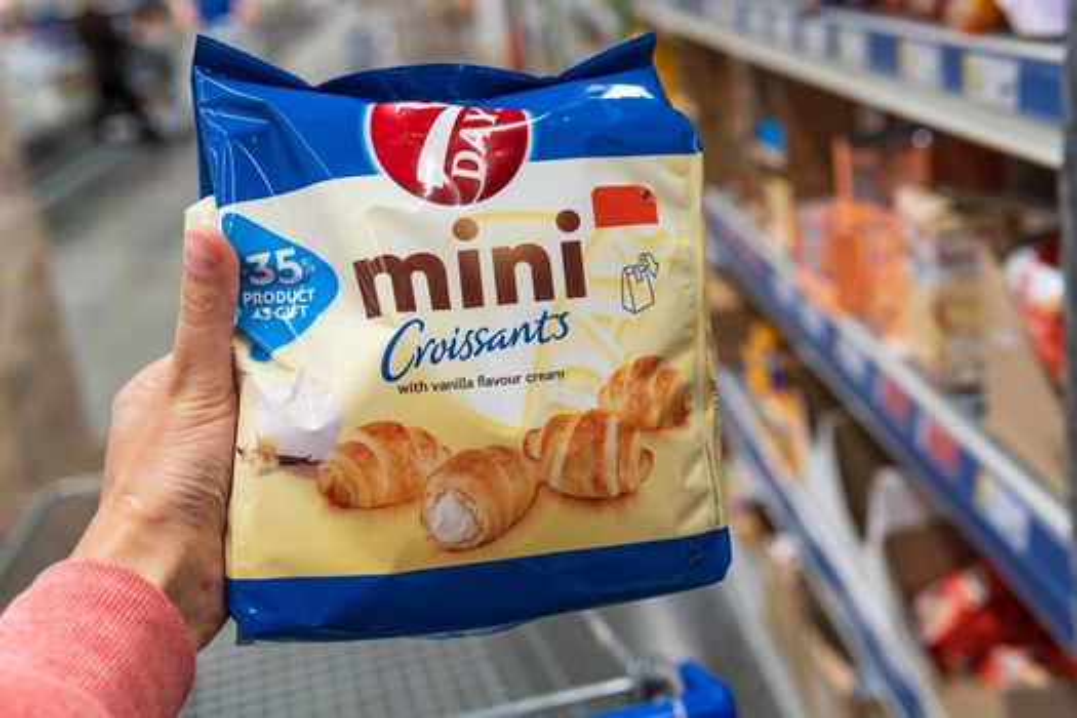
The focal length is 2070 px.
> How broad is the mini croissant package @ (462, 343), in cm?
17.2 cm, roughly.
